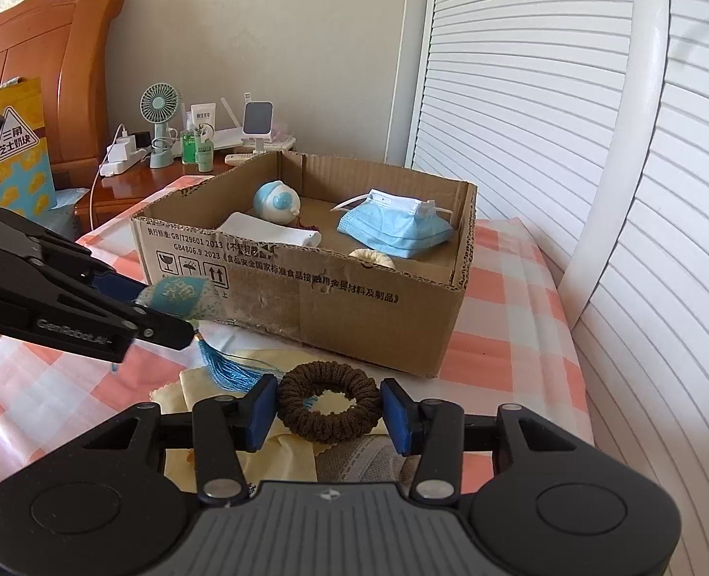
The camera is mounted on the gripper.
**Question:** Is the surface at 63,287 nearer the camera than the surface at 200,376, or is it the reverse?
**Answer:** surface at 63,287

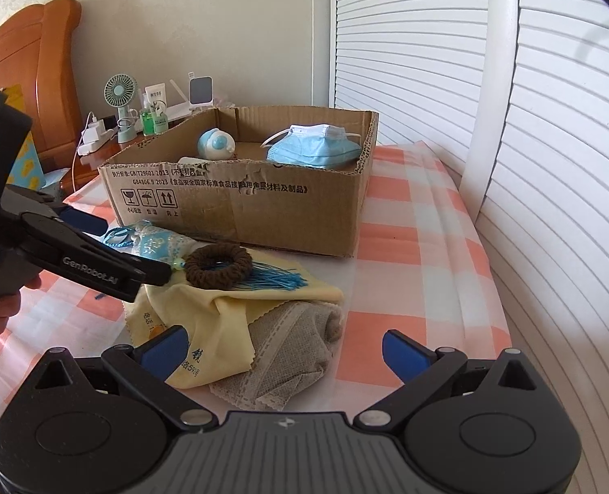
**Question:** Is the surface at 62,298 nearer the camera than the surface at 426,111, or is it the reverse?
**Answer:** surface at 62,298

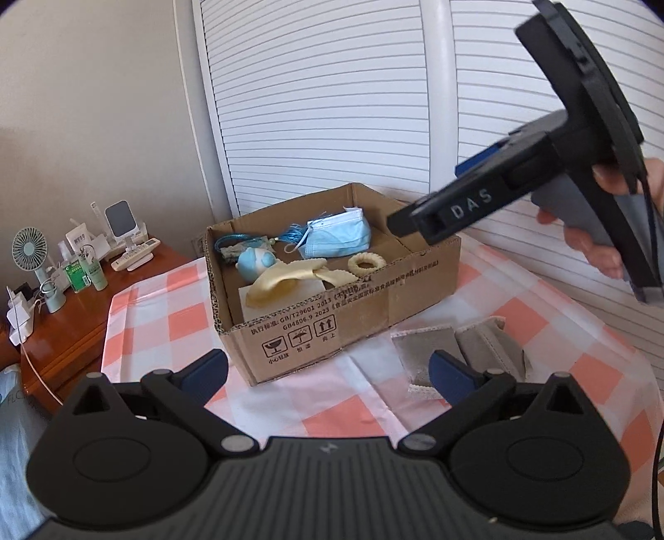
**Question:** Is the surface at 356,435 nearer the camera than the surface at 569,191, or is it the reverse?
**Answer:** surface at 569,191

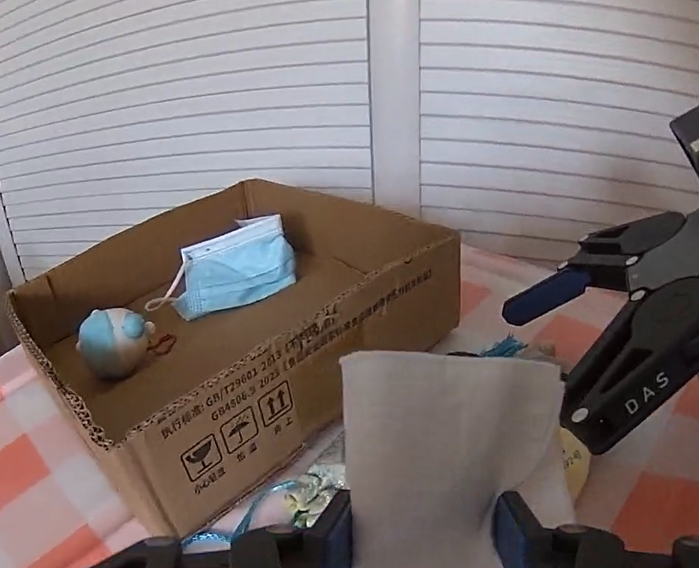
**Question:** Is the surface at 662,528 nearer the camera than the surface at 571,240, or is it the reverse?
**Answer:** surface at 662,528

